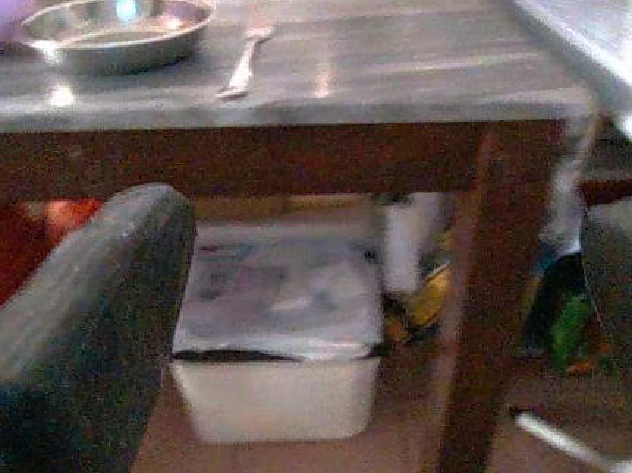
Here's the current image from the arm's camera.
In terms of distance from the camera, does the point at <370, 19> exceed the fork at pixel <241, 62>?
yes
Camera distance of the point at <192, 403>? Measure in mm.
I'd say 994 mm.
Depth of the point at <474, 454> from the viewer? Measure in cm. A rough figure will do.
69 cm from the camera.
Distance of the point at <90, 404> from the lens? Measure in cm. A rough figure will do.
About 7 cm.
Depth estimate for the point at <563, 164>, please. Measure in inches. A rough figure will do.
Somewhere near 18 in.
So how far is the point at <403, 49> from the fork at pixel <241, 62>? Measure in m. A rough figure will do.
Approximately 0.14 m.
